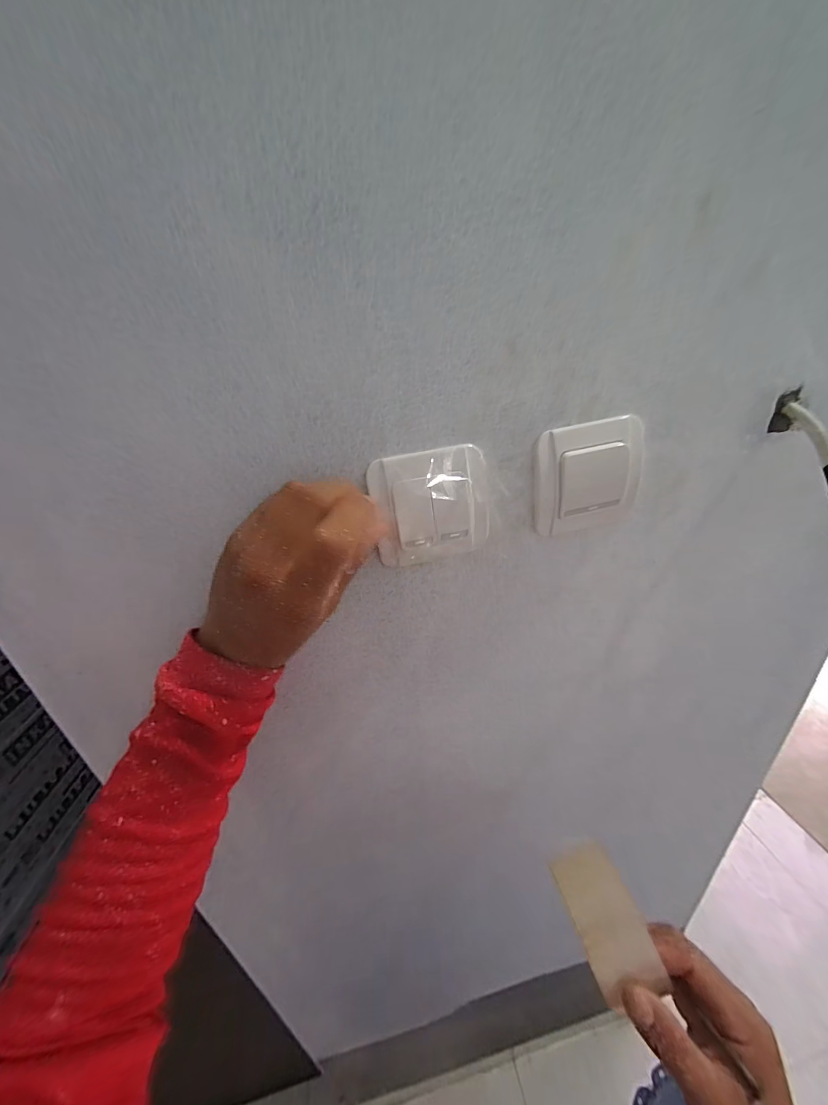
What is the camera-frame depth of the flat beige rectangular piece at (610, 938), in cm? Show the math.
Opposite edges: (558, 855), (623, 1012)
Physical size across the view: about 12.2 cm
Apparent size = sqrt((623 - 558)^2 + (1012 - 855)^2) = 170 px
Focal length: about 390 px
Distance = focal length * physical size / apparent size = 390 * 12.2 / 170 = 28.0 cm
